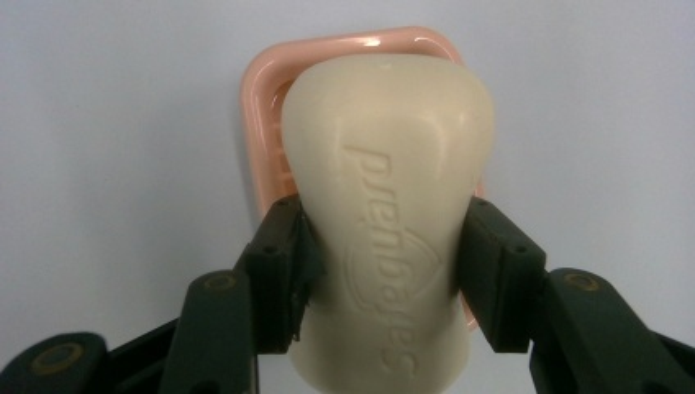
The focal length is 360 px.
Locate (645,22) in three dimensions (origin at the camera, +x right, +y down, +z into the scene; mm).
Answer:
(151, -89, 179)

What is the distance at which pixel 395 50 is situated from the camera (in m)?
0.13

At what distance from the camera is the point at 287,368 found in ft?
0.56

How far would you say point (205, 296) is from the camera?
0.213 feet

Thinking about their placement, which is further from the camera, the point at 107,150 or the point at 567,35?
the point at 567,35

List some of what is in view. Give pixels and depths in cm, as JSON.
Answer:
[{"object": "pink soap dish", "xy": [266, 91], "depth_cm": 12.6}]

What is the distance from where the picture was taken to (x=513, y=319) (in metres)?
0.07

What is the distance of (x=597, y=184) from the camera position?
0.19 meters

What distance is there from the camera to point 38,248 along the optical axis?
14.5 centimetres

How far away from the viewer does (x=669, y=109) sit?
0.19m

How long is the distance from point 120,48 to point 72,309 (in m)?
0.11

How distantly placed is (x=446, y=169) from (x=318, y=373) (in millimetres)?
62

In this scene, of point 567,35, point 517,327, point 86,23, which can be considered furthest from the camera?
point 567,35

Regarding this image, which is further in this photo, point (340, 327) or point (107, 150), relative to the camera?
point (107, 150)

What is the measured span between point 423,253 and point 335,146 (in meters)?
0.03

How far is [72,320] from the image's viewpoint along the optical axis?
5.93 inches

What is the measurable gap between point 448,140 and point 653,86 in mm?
181

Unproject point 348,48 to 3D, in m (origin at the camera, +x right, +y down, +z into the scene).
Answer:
(0.001, -0.053, 0.125)
